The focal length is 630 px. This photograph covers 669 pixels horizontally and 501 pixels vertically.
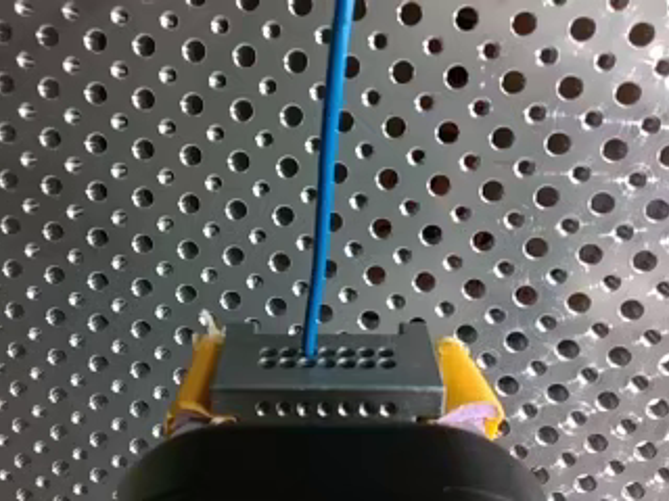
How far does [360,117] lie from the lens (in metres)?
0.243

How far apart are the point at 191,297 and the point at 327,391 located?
17.9 centimetres

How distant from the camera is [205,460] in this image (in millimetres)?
79

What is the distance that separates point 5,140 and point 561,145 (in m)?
0.225

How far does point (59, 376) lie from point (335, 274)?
0.141 meters

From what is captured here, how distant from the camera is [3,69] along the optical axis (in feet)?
0.839

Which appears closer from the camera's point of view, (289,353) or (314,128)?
(289,353)

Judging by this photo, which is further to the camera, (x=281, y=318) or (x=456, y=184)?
(x=281, y=318)

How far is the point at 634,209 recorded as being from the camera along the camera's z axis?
0.787 ft

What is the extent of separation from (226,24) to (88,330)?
5.79 inches

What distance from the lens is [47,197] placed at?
26.8 centimetres

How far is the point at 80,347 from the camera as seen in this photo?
0.936 ft

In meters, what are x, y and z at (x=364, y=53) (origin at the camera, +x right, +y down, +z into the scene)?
(0.011, -0.073, 0.237)

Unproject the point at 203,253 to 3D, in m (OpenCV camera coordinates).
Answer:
(-0.055, 0.001, 0.266)

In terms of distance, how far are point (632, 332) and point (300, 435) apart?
0.209 m

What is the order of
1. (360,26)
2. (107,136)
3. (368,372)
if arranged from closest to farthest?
(368,372) → (360,26) → (107,136)

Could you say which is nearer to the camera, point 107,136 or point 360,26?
point 360,26

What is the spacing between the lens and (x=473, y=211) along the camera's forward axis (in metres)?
0.247

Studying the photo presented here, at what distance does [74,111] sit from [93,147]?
0.051ft

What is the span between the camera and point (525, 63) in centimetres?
23.1

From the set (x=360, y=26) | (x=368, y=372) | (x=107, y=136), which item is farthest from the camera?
(x=107, y=136)

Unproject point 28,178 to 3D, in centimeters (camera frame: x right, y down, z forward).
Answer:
(-13.0, -3.1, 26.7)

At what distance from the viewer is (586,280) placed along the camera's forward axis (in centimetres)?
24.9
